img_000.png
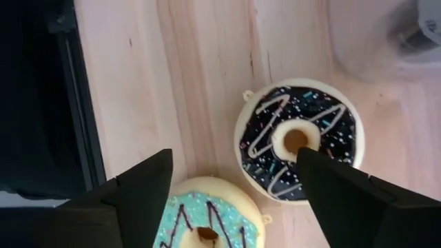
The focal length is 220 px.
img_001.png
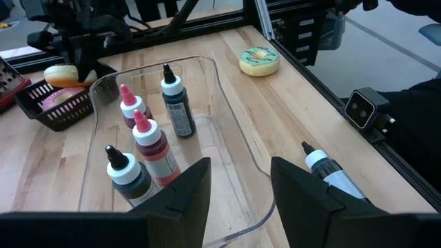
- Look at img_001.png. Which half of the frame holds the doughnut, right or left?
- left
